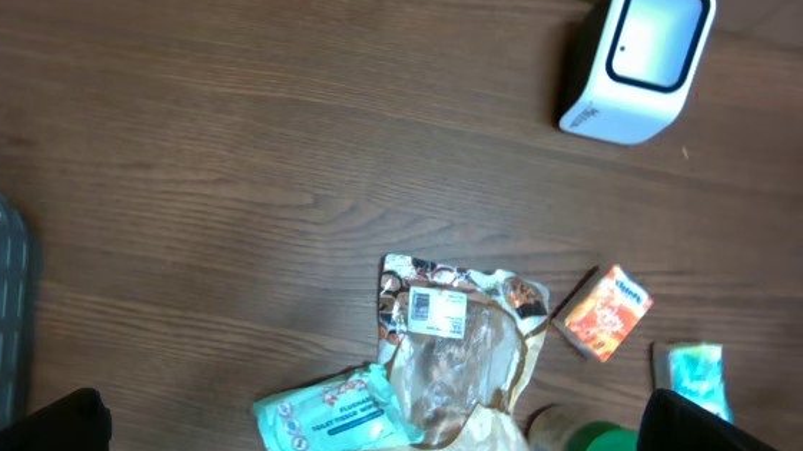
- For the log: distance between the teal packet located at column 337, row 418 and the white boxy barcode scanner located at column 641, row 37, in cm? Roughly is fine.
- Estimated: 41 cm.
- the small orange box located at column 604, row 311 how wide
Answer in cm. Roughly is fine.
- 8 cm
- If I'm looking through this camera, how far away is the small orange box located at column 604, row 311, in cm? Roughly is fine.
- 41 cm, roughly.
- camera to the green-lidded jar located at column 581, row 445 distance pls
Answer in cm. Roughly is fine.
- It's 34 cm away.
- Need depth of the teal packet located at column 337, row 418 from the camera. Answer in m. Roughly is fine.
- Looks like 0.37 m.
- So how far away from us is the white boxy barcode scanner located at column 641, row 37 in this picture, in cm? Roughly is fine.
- Approximately 39 cm.
